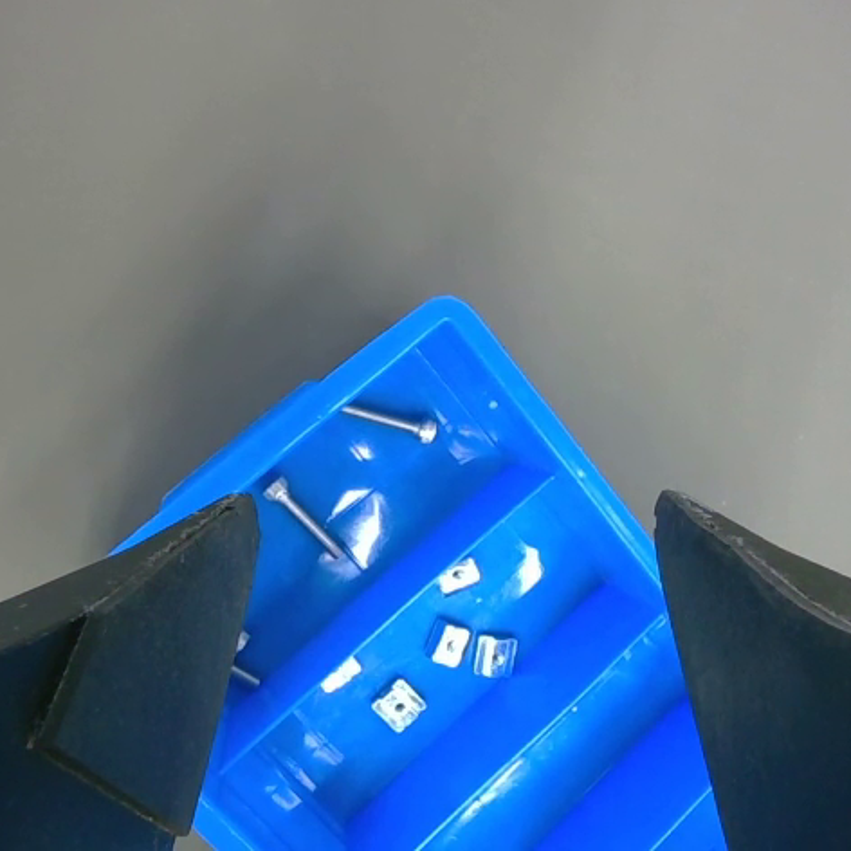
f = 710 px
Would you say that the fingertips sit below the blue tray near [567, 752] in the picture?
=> no
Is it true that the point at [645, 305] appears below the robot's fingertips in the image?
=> no
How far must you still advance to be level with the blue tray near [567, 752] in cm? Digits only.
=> 2.2
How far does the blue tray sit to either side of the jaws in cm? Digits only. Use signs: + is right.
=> 6.0
